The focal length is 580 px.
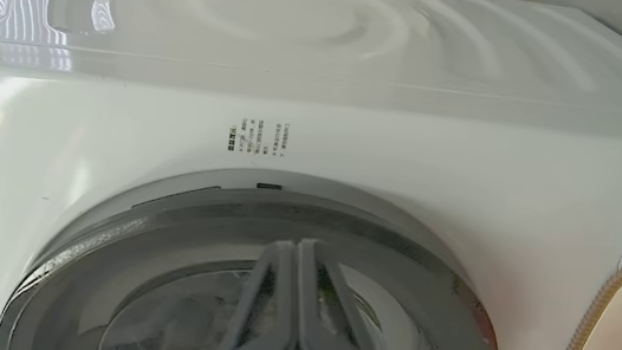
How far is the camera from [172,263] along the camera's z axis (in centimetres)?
47.1

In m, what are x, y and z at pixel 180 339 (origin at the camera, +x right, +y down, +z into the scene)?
(-0.139, 0.173, 0.591)

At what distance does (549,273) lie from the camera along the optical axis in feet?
1.802

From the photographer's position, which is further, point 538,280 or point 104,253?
point 538,280

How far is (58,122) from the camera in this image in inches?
17.53

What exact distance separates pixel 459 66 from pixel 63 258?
404mm

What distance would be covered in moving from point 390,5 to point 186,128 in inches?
17.27

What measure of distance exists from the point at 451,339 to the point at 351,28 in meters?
0.349

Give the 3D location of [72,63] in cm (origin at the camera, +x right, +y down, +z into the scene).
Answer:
(-18.6, -8.7, 44.6)

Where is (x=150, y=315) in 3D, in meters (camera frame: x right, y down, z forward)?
(-0.157, 0.136, 0.547)

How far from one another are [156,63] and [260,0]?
0.275 metres

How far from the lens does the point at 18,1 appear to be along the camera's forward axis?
1.815ft

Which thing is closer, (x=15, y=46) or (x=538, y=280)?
(x=15, y=46)

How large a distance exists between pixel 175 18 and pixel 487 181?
1.116 feet

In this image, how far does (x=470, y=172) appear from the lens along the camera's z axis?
49.0cm

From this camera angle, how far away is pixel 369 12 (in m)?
0.739

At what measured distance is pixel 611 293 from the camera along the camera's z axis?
553mm

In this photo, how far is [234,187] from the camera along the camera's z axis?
0.462m

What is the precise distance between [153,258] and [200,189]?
0.071 m

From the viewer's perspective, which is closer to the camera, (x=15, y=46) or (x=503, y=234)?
(x=15, y=46)

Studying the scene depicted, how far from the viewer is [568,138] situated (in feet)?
1.585
